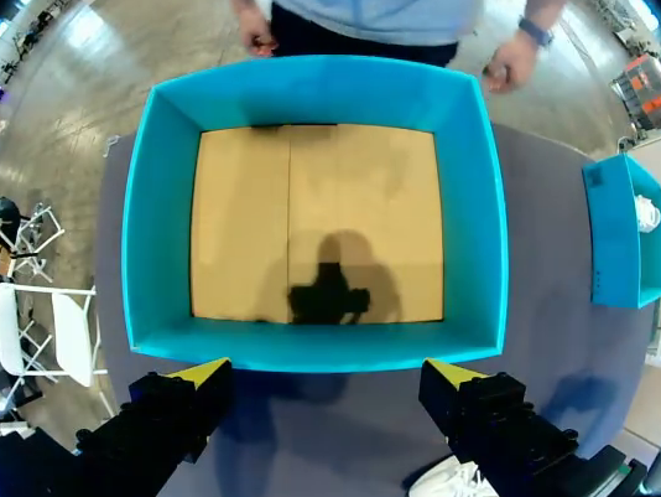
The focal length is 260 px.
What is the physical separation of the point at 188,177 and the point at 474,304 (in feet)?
1.316

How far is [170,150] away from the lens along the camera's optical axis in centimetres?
26.8

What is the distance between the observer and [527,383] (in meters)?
0.334

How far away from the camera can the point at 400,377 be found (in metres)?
0.333

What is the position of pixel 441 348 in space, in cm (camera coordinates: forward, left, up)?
(22.0, -10.6, -9.4)

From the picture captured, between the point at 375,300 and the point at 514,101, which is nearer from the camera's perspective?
the point at 375,300

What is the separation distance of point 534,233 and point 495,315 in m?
0.256

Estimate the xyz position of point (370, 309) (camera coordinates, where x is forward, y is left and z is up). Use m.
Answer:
(0.334, -0.053, -0.079)

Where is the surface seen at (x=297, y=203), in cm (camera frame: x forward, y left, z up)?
(34.1, 4.3, 5.9)

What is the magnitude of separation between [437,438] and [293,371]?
328 millimetres

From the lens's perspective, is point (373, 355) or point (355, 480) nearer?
point (373, 355)

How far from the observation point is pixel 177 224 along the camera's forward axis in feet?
0.992

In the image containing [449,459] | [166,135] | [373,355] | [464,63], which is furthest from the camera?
[464,63]

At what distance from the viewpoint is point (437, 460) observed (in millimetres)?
324

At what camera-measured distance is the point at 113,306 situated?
330 millimetres

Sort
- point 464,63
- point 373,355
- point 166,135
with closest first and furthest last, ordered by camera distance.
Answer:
point 373,355, point 166,135, point 464,63

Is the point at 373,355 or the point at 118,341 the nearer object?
the point at 373,355

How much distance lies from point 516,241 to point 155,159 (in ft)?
1.714

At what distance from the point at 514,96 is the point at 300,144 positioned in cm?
166.5

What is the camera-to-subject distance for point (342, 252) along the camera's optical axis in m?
0.338

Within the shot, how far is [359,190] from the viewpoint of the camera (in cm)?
34.3

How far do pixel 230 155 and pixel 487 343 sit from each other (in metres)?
0.398

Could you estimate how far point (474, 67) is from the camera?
1.137 meters
